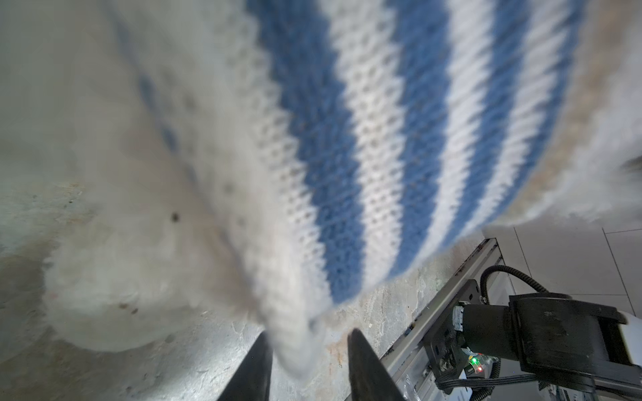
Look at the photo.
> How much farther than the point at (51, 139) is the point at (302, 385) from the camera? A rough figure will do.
5 centimeters
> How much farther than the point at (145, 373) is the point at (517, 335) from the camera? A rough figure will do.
14 centimeters
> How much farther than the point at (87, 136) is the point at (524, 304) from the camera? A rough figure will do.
13 centimeters
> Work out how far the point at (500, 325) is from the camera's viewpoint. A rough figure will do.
29 centimeters
